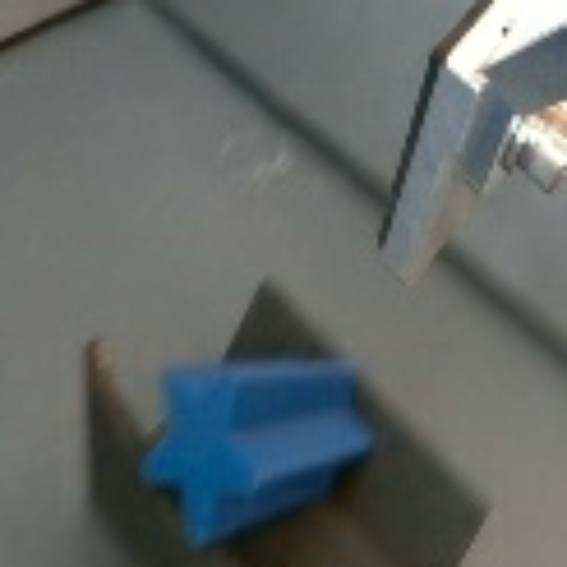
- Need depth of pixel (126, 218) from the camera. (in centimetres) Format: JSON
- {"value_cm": 40.3}
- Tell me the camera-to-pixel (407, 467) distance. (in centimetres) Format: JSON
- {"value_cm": 30.7}
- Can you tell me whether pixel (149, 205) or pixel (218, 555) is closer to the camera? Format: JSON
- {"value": "pixel (218, 555)"}
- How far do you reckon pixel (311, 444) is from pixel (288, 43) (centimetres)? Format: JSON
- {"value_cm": 26.4}
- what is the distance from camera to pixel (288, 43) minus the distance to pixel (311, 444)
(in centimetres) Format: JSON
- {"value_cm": 20.8}
